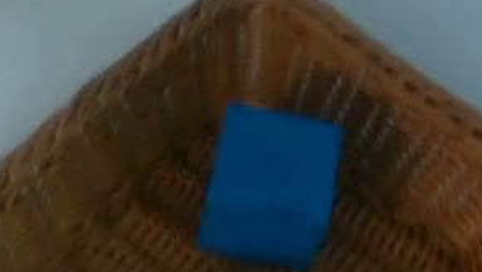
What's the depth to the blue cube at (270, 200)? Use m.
approximately 0.397 metres
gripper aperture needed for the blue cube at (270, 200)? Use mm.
approximately 48 millimetres
